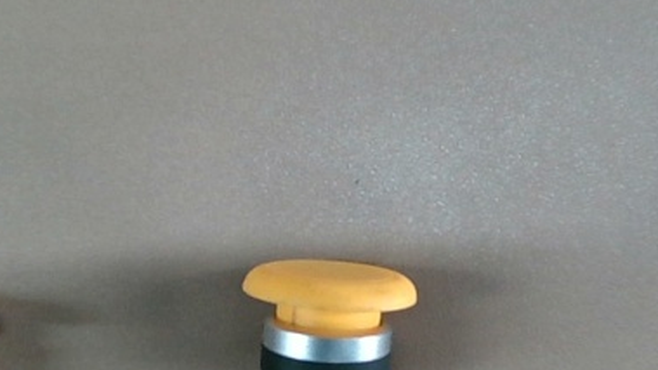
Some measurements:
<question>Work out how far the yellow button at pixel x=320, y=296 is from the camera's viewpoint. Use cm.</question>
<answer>Looks like 15.1 cm.</answer>
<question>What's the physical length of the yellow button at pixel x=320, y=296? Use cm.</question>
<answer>It's 3.6 cm long.</answer>
